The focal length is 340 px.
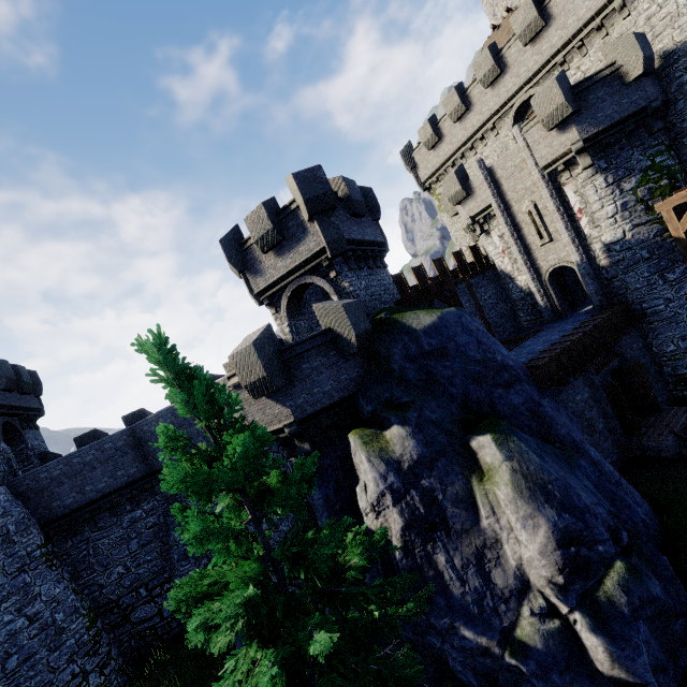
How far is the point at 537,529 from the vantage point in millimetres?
9109

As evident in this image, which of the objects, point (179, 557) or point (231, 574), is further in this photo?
point (179, 557)

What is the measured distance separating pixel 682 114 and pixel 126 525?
114 ft

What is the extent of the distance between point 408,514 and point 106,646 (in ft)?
52.9

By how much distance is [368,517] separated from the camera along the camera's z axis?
1043 cm

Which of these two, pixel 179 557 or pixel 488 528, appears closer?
pixel 488 528

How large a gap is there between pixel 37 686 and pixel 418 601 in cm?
1608

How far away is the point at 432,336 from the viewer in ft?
44.2

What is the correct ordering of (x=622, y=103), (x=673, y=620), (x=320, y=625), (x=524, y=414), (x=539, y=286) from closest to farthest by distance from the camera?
(x=320, y=625)
(x=673, y=620)
(x=524, y=414)
(x=622, y=103)
(x=539, y=286)

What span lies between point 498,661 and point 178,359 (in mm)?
10506

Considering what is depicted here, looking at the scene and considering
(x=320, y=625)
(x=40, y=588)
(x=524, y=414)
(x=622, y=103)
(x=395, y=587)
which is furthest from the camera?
(x=622, y=103)

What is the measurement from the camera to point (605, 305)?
18.8 m

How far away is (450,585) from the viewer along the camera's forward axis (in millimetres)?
9234

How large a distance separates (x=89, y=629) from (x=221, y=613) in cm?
1548

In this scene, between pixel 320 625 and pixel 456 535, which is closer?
pixel 320 625

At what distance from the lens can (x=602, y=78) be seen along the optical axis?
1652cm

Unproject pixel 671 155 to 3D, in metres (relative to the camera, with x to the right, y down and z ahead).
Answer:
(16.38, -9.41, 17.16)

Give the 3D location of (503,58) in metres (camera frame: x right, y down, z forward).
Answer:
(10.26, -18.21, 21.95)

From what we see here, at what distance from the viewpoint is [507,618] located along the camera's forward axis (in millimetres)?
8734

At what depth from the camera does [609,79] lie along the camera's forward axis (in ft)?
54.1

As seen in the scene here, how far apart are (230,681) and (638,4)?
2990 cm

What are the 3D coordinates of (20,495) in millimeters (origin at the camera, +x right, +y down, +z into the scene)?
(-15406, 7255, 16406)

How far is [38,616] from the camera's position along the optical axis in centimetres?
1388
